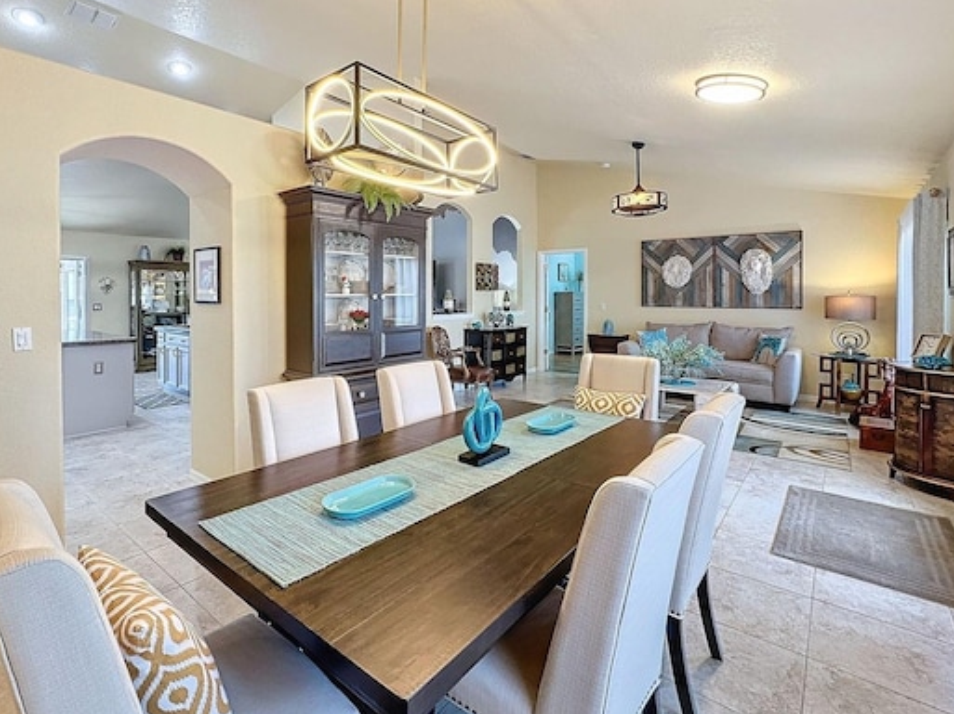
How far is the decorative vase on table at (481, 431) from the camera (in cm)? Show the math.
Opposite edges: (480, 385), (494, 461)
True size ≈ 28.9 cm
Apparent size = √((494 - 480)² + (461 - 385)²) = 77 px
Focal length ≈ 530 px
Depth = focal length × true size / apparent size = 530 × 28.9 / 77 = 198.9 cm
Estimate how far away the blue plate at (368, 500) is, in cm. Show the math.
Opposite edges: (324, 513), (413, 482)
True size ≈ 28.0 cm
Apparent size = √((413 - 324)² + (513 - 482)²) = 94 px
Depth = focal length × true size / apparent size = 530 × 28.0 / 94 = 157.9 cm
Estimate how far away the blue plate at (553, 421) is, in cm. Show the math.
Opposite edges: (526, 428), (575, 418)
True size ≈ 23.3 cm
Apparent size = √((575 - 526)² + (428 - 418)²) = 50 px
Depth = focal length × true size / apparent size = 530 × 23.3 / 50 = 247.0 cm
